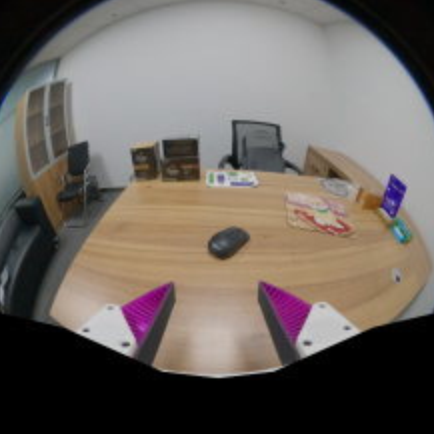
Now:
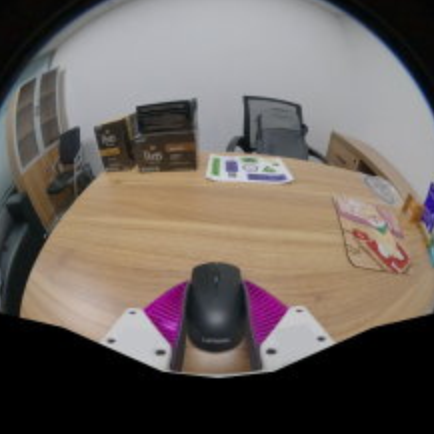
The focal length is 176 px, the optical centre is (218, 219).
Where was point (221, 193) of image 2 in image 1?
[214, 192]
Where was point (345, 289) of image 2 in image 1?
[283, 235]
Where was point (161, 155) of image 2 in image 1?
[178, 171]
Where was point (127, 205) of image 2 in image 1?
[160, 199]
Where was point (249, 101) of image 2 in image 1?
[236, 124]
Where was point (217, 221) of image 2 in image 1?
[212, 205]
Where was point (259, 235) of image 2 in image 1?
[234, 211]
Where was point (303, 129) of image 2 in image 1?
[280, 146]
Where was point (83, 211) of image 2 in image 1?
[127, 202]
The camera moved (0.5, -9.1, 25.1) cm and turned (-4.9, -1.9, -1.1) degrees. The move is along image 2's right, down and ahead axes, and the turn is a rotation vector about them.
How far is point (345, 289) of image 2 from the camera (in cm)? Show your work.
Same point in image 1: (283, 235)
Lens distortion: too large to triangulate
Estimated depth ≈ 18.3 cm
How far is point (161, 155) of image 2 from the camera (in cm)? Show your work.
Same point in image 1: (178, 171)
Lens distortion: too large to triangulate
Estimated depth ≈ 37.2 cm
